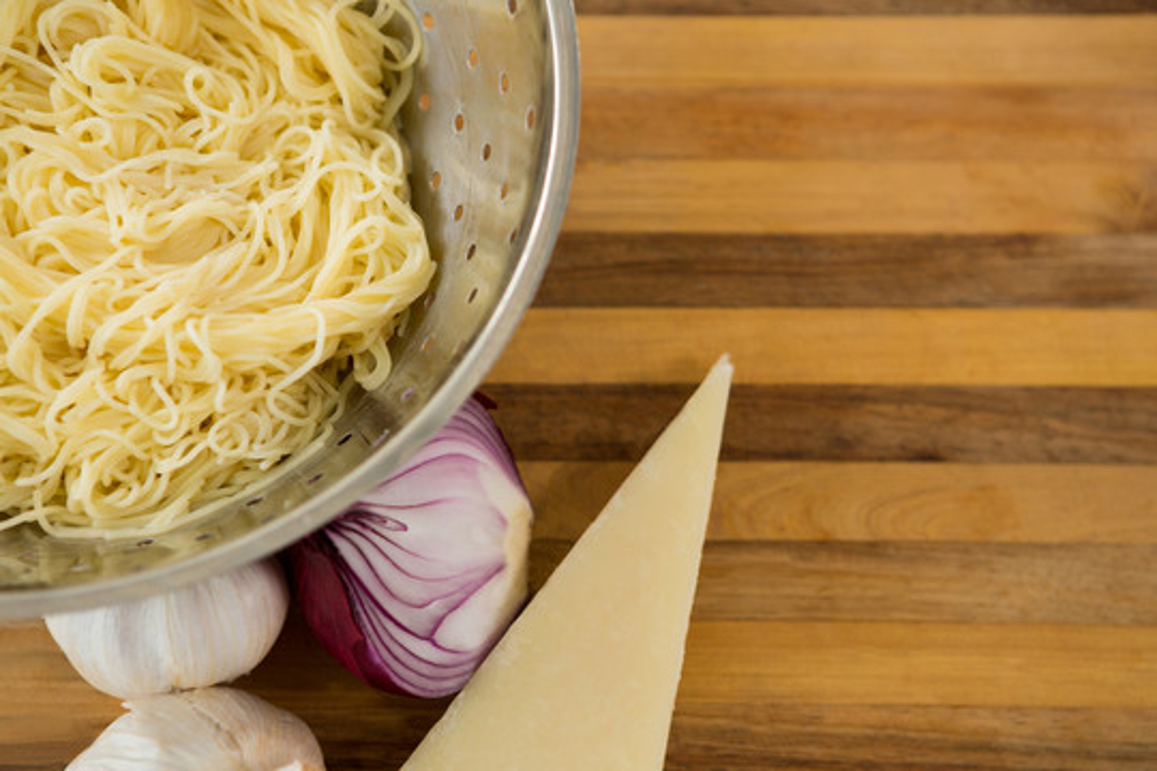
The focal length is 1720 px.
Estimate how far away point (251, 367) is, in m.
0.411
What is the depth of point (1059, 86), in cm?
49.6
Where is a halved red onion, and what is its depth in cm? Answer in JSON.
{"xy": [423, 564], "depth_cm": 42.6}
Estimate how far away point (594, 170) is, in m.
0.484
